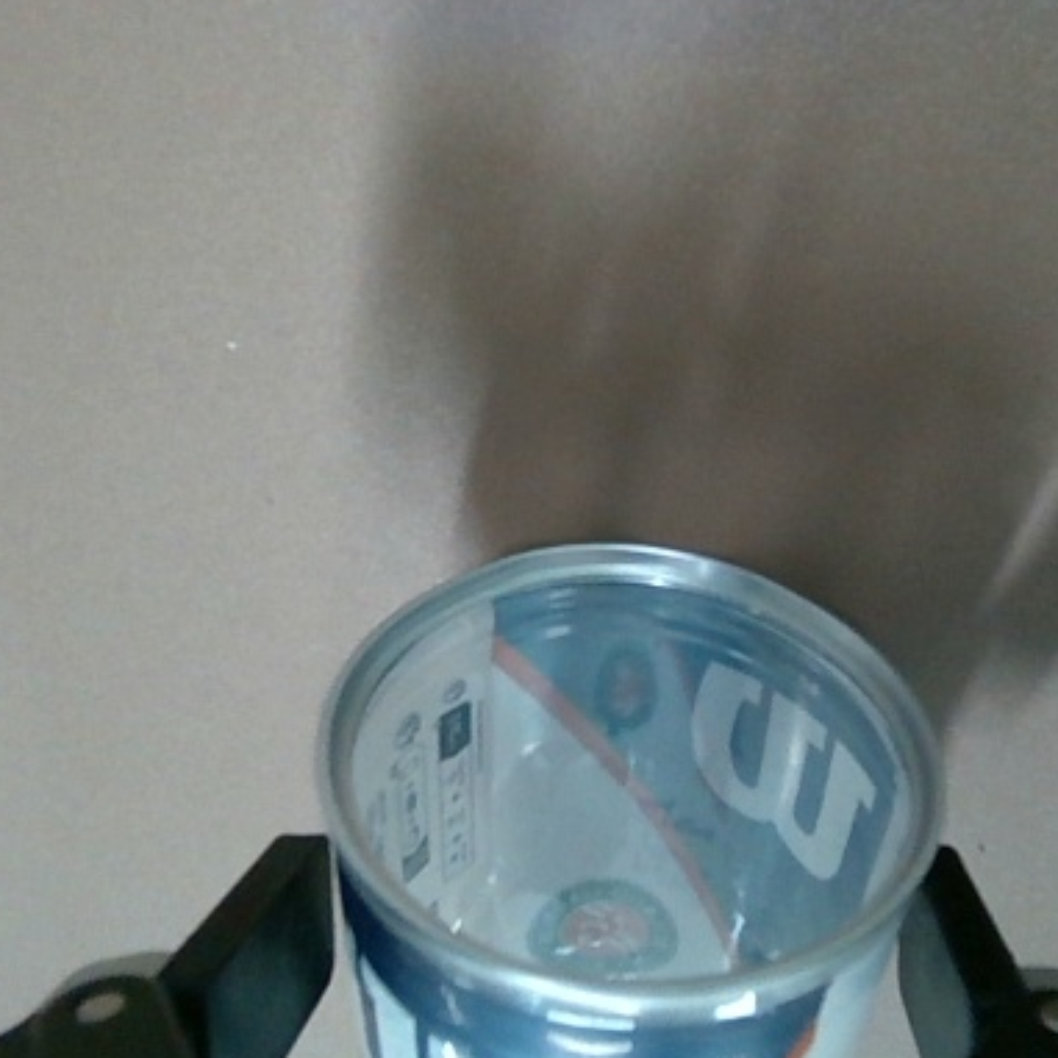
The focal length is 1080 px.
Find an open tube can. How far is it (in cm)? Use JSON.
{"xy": [620, 873], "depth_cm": 17.1}
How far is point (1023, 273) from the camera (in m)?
0.132
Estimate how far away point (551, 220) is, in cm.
13.9
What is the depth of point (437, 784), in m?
0.151
